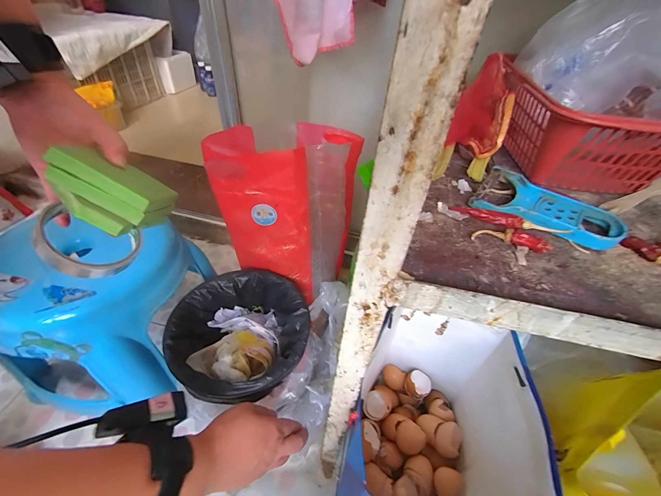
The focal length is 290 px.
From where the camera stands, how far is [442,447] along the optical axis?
1.512 ft

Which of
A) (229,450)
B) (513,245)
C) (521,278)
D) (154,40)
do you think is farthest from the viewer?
(154,40)

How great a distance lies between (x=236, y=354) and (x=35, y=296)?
26.2 cm

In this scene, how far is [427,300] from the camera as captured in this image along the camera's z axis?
7.12 inches

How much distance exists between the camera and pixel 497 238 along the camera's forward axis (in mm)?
216

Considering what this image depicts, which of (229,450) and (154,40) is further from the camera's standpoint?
(154,40)

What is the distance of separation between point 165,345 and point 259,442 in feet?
0.627

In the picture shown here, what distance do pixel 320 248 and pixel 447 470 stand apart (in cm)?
38.7

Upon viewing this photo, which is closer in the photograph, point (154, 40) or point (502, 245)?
point (502, 245)

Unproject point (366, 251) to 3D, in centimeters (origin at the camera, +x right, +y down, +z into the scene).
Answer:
(2.0, 0.2, 16.3)

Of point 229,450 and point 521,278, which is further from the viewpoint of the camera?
point 229,450

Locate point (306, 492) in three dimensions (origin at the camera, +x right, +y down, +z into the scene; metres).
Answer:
(-0.038, 0.382, 0.458)

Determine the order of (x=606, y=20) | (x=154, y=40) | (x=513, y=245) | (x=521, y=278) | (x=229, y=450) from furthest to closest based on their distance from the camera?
(x=154, y=40) > (x=229, y=450) > (x=606, y=20) > (x=513, y=245) > (x=521, y=278)

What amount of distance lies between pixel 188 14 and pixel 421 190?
2.106 m

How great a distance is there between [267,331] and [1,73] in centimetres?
41.6

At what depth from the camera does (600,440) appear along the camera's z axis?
0.303 meters

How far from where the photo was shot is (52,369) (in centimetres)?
57.9

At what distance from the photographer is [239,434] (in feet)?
1.021

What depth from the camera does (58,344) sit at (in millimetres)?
371

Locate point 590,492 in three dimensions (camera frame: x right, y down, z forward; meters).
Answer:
(0.244, 0.229, 0.275)

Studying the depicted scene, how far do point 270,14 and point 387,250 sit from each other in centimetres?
54.2

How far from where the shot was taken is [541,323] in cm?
17.3

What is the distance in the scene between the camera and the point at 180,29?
162.4cm
